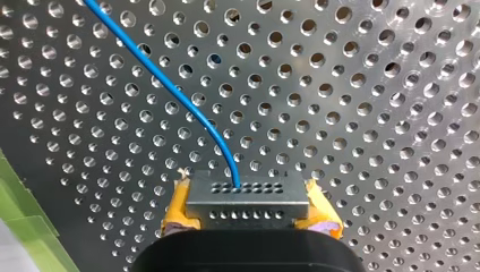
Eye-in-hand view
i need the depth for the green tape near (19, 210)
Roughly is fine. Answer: 29 centimetres
